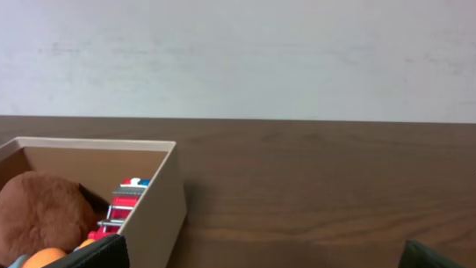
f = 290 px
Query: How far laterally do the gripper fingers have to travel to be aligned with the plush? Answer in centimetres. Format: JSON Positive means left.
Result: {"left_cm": 19.2}
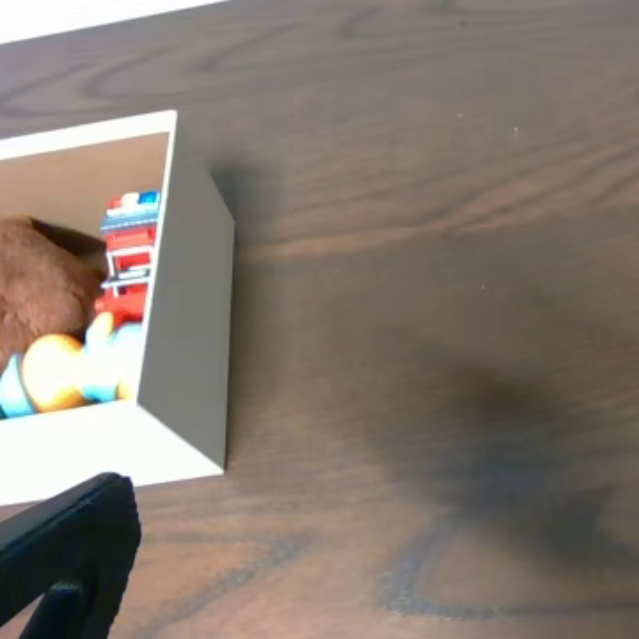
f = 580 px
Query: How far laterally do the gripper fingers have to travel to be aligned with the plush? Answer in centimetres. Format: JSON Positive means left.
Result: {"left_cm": 21.6}
